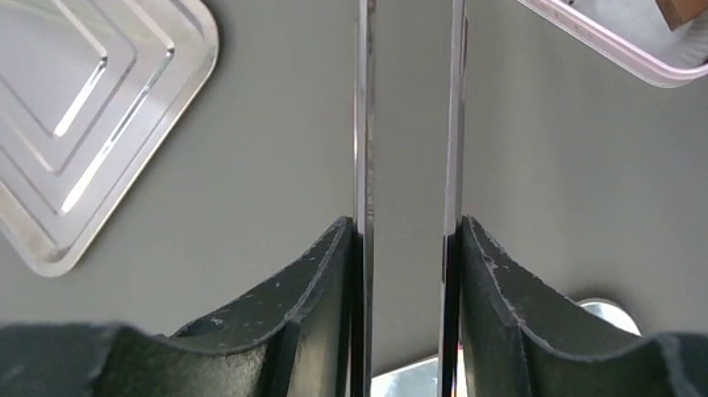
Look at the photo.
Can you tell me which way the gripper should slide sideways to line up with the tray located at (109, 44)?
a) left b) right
a) left
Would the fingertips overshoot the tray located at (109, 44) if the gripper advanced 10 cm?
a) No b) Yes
a) No
